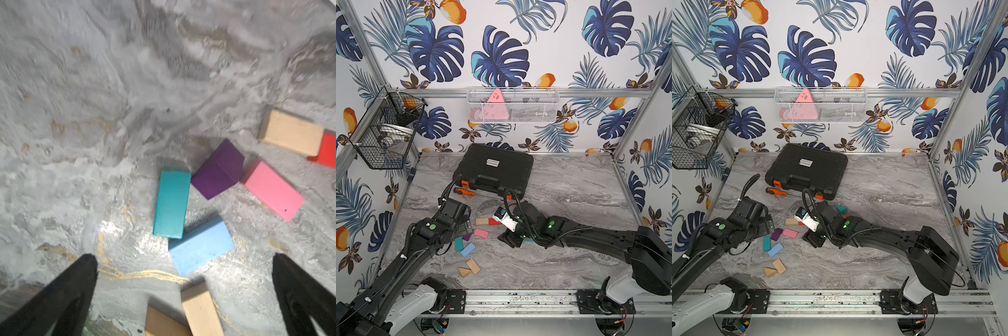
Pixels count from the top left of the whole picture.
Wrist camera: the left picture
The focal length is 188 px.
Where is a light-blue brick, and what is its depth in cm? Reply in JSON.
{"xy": [200, 245], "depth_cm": 18.5}
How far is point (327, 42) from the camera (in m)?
0.206
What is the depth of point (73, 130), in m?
0.185
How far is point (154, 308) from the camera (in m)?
0.199
